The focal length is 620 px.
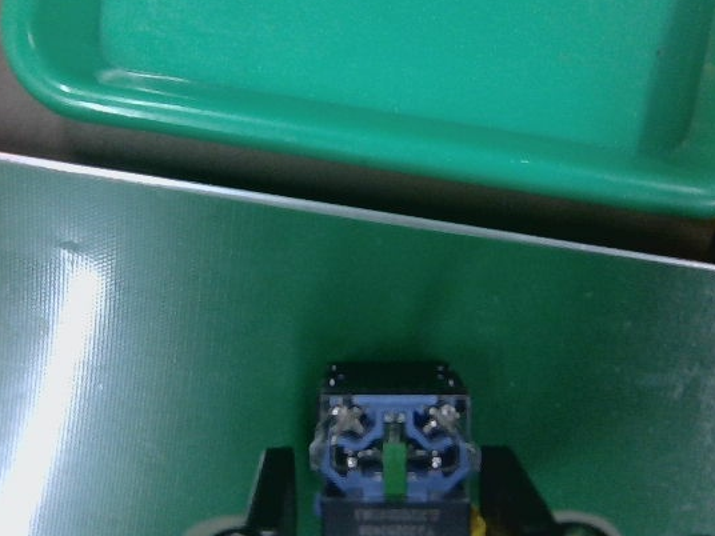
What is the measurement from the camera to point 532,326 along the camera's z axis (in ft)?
0.511

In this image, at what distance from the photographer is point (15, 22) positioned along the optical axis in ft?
0.610

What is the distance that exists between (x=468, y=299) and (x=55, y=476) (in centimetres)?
11.5

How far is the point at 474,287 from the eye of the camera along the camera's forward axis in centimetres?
15.4

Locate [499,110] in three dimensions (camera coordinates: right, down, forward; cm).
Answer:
(5.0, -5.5, 21.7)

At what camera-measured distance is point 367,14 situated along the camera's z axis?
0.212m

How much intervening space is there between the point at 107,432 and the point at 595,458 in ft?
0.408

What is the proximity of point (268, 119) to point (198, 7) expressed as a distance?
0.053m

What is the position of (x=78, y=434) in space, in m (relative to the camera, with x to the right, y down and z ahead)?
(-0.071, 0.042, 0.157)

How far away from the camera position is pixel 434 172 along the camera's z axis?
19.7 cm

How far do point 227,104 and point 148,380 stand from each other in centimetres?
9.3

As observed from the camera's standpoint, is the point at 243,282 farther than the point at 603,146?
No

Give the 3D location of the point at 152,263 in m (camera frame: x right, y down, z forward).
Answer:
(-0.051, -0.001, 0.152)

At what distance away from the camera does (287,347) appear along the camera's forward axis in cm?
15.5

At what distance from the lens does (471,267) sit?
0.154m

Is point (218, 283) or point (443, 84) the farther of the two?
point (443, 84)

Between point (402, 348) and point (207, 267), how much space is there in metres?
0.052

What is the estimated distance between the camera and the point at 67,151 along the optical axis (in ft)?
0.712

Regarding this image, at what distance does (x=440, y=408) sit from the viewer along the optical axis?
141mm

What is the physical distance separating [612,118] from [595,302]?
3.67 inches

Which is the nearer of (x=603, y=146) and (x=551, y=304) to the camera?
(x=551, y=304)
